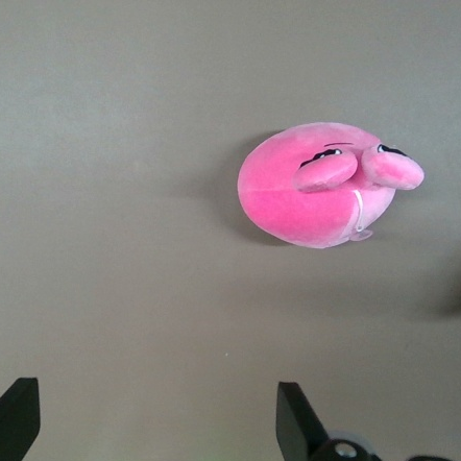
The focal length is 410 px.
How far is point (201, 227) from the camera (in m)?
0.59
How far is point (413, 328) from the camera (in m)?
0.60
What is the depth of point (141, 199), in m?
0.59
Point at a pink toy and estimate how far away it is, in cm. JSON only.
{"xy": [318, 182], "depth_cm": 38.2}
